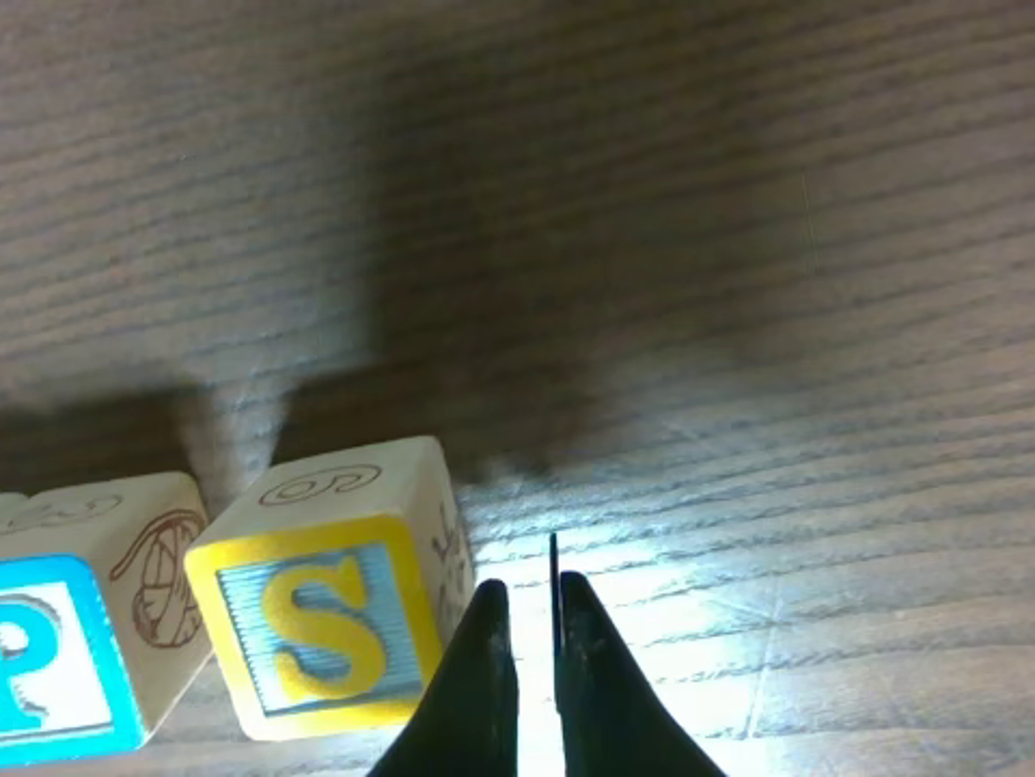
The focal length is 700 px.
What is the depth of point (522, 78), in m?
0.10
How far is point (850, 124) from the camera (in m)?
0.10
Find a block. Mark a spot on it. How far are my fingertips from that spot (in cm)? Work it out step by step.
Where the fingertips would meet: at (515, 642), depth ≈ 9.5 cm
Block: at (330, 562), depth ≈ 8.8 cm
Ahead = object depth - fingertip depth = 8.8 - 9.5 = -0.7 cm
Right of the fingertips ≈ -2.3 cm
Down from the fingertips ≈ -1.3 cm
Distance = sqrt(ahead^2 + right^2 + down^2) = sqrt((-0.7)^2 + (-2.3)^2 + (-1.3)^2) = 2.7 cm
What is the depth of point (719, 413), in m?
0.11
